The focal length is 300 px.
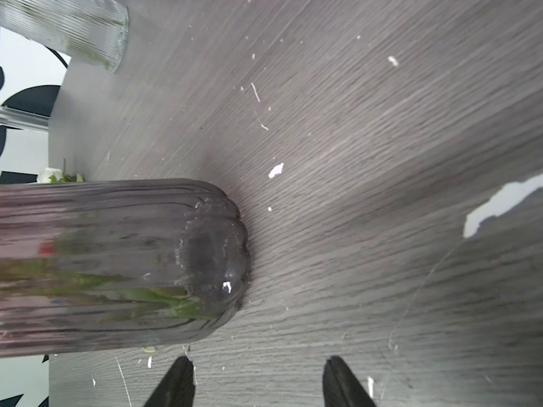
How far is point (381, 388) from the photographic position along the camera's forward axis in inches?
5.08

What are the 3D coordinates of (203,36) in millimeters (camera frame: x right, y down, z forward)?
(-56, -129, 242)

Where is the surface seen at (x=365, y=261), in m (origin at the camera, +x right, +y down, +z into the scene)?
(0.043, 0.025, 0.136)

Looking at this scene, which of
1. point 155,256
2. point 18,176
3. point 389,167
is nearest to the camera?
point 389,167

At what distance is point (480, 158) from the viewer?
107mm

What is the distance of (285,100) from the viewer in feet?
0.57

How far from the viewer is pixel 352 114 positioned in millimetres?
144

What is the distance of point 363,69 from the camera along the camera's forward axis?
0.461 ft

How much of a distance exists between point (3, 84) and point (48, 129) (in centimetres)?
13.6

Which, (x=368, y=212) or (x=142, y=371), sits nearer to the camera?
(x=368, y=212)

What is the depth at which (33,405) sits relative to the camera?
63.2 centimetres

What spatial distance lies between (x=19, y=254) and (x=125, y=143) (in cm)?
25.1

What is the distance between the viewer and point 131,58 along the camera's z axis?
359mm

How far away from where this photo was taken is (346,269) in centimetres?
14.3

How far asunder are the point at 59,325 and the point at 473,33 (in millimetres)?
213

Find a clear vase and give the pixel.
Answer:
[16, 3]

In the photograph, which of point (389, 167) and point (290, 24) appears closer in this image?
point (389, 167)

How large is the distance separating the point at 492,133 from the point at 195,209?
147 millimetres
